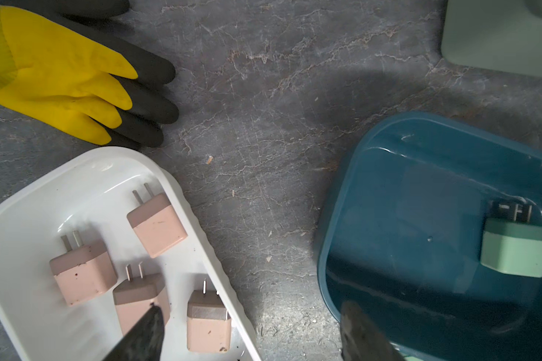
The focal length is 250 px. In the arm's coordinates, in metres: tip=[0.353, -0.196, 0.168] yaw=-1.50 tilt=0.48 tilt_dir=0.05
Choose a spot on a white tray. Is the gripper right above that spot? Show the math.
White tray: pixel (21, 316)
Going straight down, the gripper lands at: (245, 242)
Offset right in the picture ≈ -0.182 m
Offset up in the picture ≈ -0.045 m
Picture right, in the arm's axes = (cos(yaw), sin(yaw)) = (cos(-1.50), sin(-1.50)) = (0.071, -0.997)
Picture up, in the arm's axes = (-sin(yaw), cos(yaw)) = (0.997, 0.071)
Move = offset right * picture right + offset up * picture up = -0.182 * (0.071, -0.997) + (-0.045) * (0.997, 0.071) = (-0.058, 0.178) m
Goal = tip + move = (0.353, -0.196) + (-0.058, 0.178) = (0.295, -0.018) m
Distance to move = sqrt((-0.058)^2 + 0.178^2) = 0.187 m
Lined up (within 0.02 m)? 0.187 >= 0.02, so no
